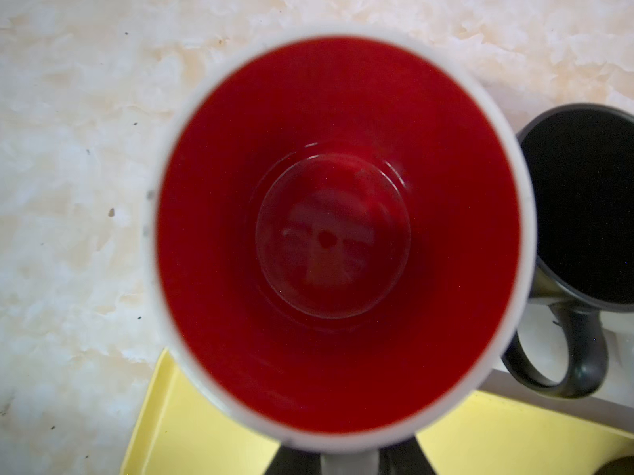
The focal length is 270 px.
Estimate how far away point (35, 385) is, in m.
0.178
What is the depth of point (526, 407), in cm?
17.2
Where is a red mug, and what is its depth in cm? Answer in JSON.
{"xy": [339, 233], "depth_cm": 12.7}
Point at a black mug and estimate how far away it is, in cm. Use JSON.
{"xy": [616, 192], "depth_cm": 13.5}
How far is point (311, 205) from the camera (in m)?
0.127
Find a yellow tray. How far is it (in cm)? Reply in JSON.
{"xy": [500, 436], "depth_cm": 17.2}
